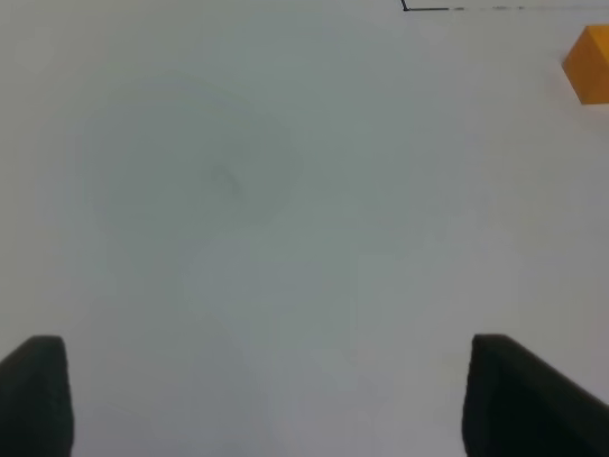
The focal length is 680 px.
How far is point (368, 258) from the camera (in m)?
0.388
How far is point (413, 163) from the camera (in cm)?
43.0
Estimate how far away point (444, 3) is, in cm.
52.0
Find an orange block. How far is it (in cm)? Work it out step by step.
Pixel: (584, 64)
Edges: (586, 28), (586, 103)
Apparent size = 103 - 28 = 75 px
Actual size: about 5.1 cm
Depth = focal length * actual size / apparent size = 680 * 5.1 / 75 = 46.2 cm
